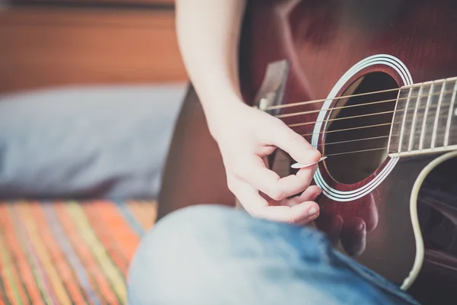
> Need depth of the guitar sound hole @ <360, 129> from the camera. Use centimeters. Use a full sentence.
The camera sees the guitar sound hole @ <360, 129> at a depth of 67.6 cm.
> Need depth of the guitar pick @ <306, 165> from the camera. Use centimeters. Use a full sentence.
The camera sees the guitar pick @ <306, 165> at a depth of 66.9 cm.
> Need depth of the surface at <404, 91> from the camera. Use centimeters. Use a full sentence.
The camera sees the surface at <404, 91> at a depth of 64.7 cm.
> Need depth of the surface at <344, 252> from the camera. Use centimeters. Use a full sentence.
The camera sees the surface at <344, 252> at a depth of 67.7 cm.
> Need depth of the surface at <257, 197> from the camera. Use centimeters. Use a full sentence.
The camera sees the surface at <257, 197> at a depth of 70.8 cm.
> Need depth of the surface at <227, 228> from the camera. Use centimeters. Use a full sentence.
The camera sees the surface at <227, 228> at a depth of 67.9 cm.
